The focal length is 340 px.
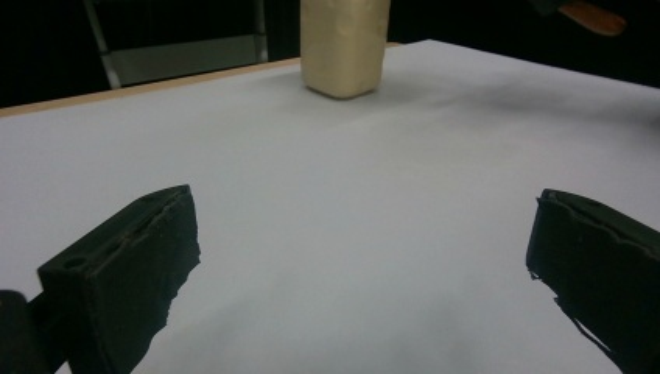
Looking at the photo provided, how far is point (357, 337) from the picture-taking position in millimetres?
157

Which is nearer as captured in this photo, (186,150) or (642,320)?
(642,320)

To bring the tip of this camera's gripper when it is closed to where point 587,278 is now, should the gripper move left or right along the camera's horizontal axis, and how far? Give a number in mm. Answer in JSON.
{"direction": "right", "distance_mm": 47}

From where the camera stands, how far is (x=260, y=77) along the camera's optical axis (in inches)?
18.67

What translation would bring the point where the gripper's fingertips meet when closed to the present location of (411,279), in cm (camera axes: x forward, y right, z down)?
(7.3, 3.5, 4.3)

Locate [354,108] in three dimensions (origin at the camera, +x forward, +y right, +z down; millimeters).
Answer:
(387, 27, -91)

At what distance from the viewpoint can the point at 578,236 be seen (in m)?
0.075

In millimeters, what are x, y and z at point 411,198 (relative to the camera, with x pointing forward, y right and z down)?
(248, 60, 8)

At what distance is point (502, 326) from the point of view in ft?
0.537

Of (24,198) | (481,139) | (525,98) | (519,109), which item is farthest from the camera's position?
(525,98)

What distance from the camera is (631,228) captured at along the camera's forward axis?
0.069m

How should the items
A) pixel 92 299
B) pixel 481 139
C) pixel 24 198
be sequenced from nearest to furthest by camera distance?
1. pixel 92 299
2. pixel 24 198
3. pixel 481 139

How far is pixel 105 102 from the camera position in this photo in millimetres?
380

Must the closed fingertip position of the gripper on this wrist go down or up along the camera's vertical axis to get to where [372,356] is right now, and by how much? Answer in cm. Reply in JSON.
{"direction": "down", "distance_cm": 6.8}

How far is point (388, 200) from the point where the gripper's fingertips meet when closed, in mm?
136

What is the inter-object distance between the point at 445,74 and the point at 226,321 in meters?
0.484

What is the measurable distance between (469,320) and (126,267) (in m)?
0.157

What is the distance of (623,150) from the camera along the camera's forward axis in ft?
1.063

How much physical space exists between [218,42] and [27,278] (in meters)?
1.745

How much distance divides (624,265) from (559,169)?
26.7 cm

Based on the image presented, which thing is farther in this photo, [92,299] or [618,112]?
[618,112]

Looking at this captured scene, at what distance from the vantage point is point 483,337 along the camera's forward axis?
0.159 m

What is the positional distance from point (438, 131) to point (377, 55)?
126 mm

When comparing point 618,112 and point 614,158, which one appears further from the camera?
point 618,112

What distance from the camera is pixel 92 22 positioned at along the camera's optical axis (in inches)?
52.81

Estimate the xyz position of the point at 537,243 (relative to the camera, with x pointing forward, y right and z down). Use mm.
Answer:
(87, 54, 15)

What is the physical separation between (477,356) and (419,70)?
457 millimetres
